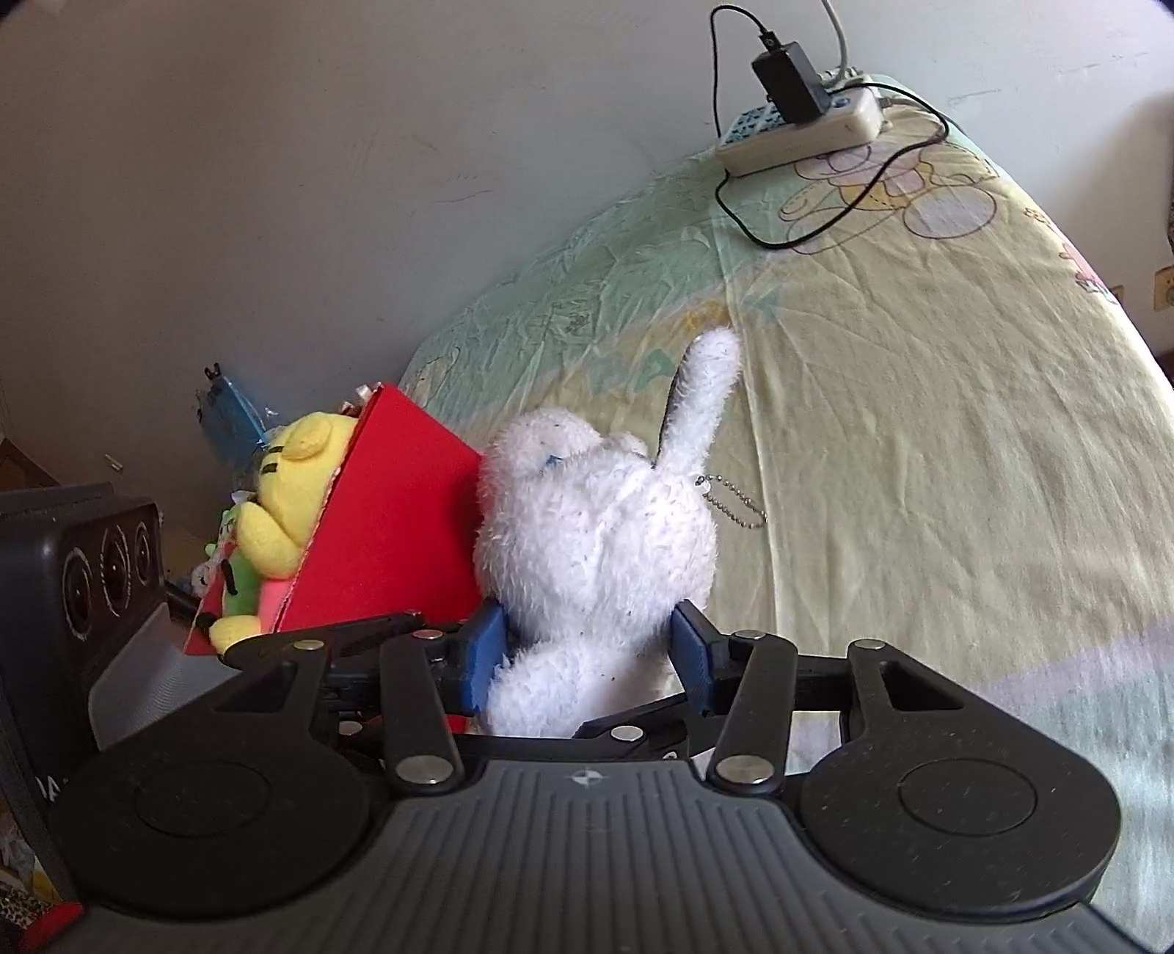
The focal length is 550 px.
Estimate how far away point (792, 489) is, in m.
0.244
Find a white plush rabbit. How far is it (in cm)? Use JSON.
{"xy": [595, 529], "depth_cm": 13.2}
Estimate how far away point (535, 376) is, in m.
0.494
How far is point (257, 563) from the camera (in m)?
0.258
